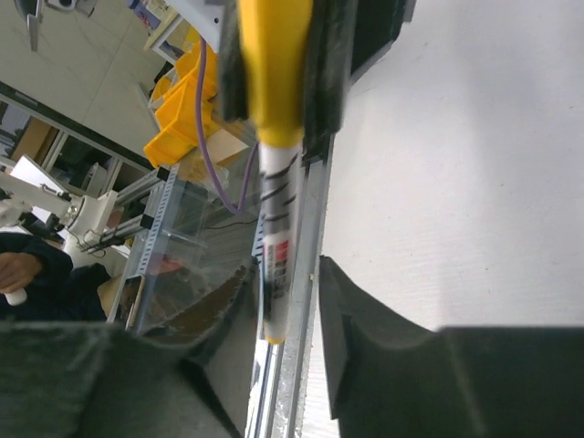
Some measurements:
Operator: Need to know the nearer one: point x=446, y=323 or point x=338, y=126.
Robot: point x=338, y=126
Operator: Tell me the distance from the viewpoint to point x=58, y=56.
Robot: 2246 mm
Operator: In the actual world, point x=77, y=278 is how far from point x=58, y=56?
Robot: 1948 mm
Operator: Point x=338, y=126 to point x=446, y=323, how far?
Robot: 249 mm
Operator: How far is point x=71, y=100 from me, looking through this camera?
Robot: 2301 mm
